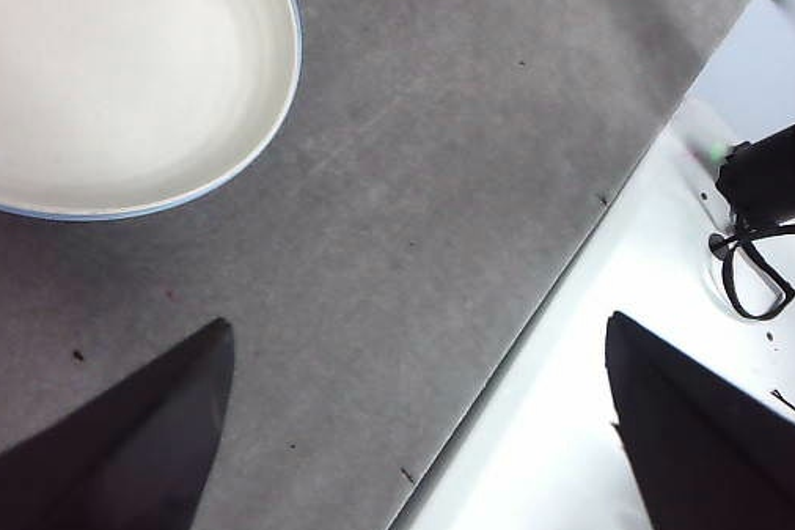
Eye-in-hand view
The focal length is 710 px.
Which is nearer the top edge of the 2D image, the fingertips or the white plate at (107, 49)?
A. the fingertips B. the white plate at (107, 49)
B. the white plate at (107, 49)

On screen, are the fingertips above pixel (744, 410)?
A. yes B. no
A. yes

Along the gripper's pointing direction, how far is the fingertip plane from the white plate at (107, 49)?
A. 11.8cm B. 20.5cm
B. 20.5cm

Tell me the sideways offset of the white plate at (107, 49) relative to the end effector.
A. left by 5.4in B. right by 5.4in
A. left by 5.4in

